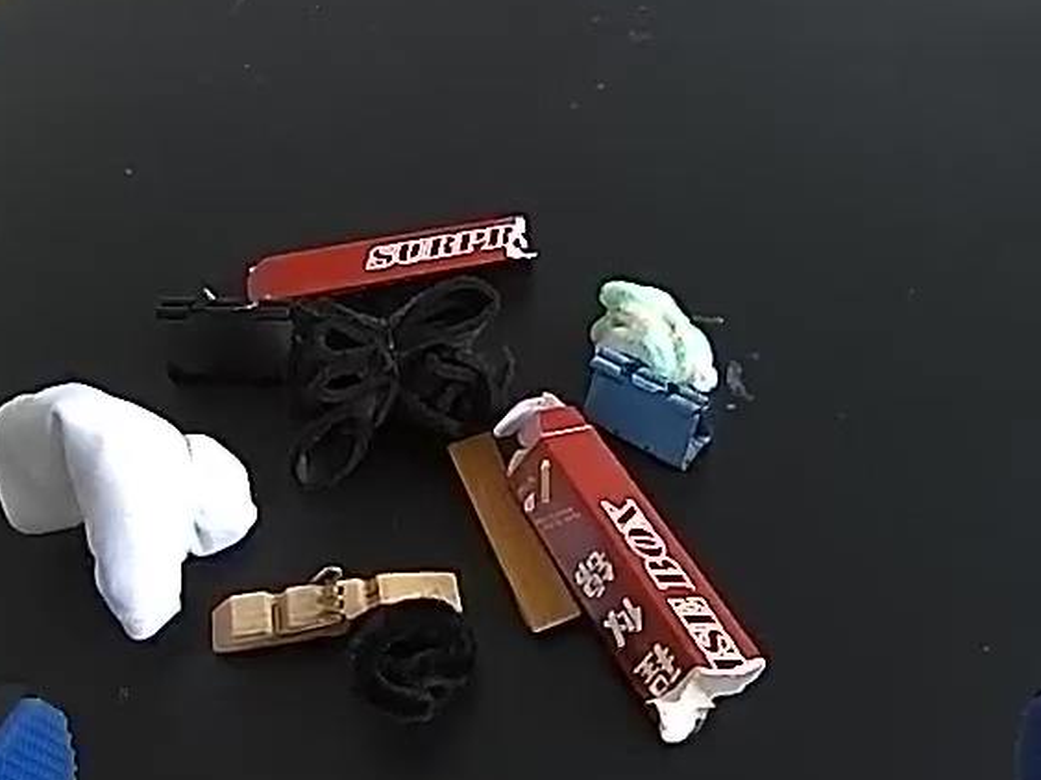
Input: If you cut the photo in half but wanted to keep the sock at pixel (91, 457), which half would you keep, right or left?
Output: Left.
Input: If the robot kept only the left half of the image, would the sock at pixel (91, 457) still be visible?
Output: Yes.
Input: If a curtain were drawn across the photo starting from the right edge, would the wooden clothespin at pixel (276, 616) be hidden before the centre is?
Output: No.
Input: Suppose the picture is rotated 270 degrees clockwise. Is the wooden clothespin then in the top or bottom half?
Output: Bottom.
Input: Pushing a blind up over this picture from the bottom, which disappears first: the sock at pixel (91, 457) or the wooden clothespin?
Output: The wooden clothespin.
